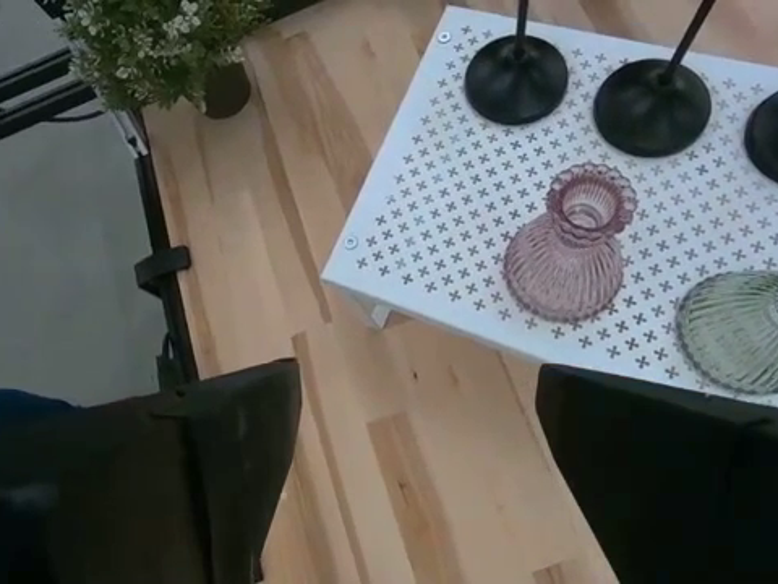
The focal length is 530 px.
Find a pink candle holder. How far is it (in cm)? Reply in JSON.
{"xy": [563, 260], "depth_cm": 27.9}
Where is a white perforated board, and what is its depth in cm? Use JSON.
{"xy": [462, 169], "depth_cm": 35.3}
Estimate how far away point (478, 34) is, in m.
0.382
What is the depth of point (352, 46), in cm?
59.5
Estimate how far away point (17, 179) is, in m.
1.785
